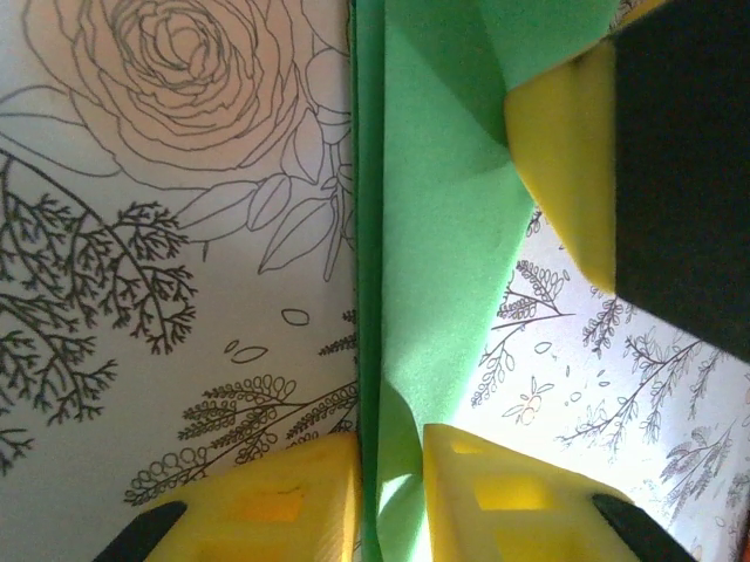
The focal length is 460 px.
For the TCP to aim directly at the paper seen at (x=440, y=234), the required in-plane correction is 11 mm right and 39 mm up.
The forward offset of the paper seen at (x=440, y=234) from the gripper's fingertips along the tool axis is 19 mm.
